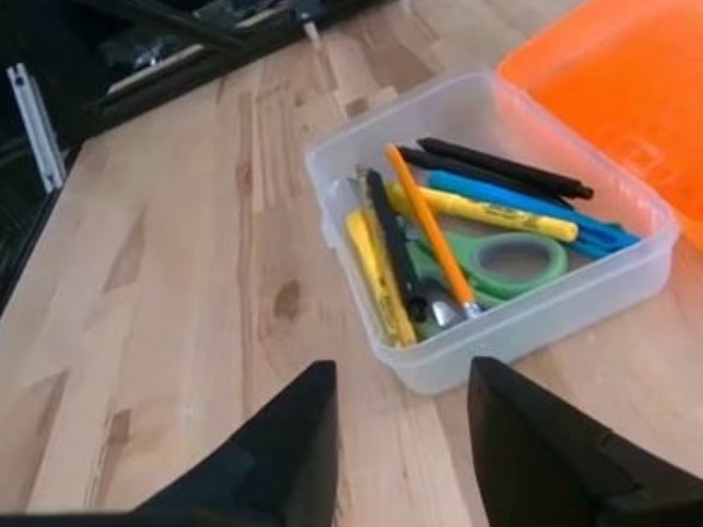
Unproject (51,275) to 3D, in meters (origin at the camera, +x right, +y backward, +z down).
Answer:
(-0.253, -0.498, 0.010)

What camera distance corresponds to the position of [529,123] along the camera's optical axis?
340 mm

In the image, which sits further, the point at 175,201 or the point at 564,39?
the point at 175,201

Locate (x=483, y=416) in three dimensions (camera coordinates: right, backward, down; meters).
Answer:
(0.020, -0.090, 0.023)

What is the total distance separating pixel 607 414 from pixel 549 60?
0.265 metres

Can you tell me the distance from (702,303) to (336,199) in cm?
22.3

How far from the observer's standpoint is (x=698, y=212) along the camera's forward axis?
27.5 centimetres

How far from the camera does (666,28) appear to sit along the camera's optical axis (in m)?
0.381

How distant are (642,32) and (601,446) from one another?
39.9 cm

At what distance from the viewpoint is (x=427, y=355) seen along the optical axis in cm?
24.1

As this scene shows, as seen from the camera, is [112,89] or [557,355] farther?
[112,89]

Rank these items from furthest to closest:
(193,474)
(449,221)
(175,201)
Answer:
(175,201) > (449,221) > (193,474)

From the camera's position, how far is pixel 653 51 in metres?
0.373

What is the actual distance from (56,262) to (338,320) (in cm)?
31.7

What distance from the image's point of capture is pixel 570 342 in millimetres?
254

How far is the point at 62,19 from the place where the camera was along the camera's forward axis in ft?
2.383

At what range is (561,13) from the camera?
48.5cm

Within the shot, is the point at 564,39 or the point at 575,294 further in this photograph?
the point at 564,39

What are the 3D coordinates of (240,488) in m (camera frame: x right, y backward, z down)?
(-0.011, -0.060, 0.023)

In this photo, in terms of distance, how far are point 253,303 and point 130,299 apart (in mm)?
114

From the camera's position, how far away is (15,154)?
74.7 centimetres

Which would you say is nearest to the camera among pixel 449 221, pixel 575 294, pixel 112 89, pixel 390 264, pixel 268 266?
pixel 575 294

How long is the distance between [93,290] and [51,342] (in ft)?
0.163
